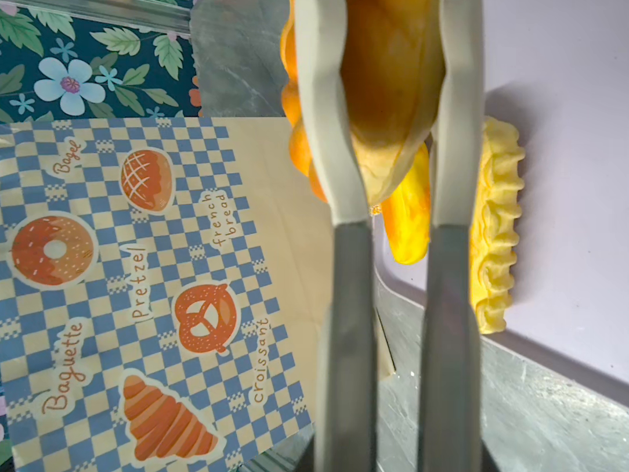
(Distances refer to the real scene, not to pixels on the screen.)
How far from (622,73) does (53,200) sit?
38.4 cm

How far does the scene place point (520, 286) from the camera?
26.3 cm

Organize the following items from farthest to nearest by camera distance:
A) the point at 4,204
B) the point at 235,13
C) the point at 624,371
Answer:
1. the point at 235,13
2. the point at 4,204
3. the point at 624,371

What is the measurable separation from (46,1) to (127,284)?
1.983 feet

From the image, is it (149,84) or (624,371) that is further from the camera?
(149,84)

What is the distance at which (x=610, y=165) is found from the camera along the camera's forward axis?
7.90 inches

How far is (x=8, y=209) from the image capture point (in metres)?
0.311

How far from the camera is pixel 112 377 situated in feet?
0.987

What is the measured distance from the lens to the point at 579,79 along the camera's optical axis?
0.209m

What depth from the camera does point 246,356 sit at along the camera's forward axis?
33.9cm

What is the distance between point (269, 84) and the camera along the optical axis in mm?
536

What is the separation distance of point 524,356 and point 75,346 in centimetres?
30.8

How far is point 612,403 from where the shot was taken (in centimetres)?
22.3

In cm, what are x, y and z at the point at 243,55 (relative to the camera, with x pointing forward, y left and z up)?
(58.7, 9.5, 24.6)

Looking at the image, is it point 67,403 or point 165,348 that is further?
point 165,348

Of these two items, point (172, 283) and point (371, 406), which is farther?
point (172, 283)

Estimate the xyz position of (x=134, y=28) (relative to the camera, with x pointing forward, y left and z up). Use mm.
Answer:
(772, 315, 355)

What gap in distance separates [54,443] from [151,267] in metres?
0.113

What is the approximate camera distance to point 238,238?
36.9 centimetres

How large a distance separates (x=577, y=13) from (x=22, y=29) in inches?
31.24

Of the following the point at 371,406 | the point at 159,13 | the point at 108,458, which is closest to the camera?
the point at 371,406

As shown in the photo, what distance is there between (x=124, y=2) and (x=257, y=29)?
1.099ft

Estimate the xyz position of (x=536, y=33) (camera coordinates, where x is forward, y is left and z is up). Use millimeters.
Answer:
(228, -145, 125)
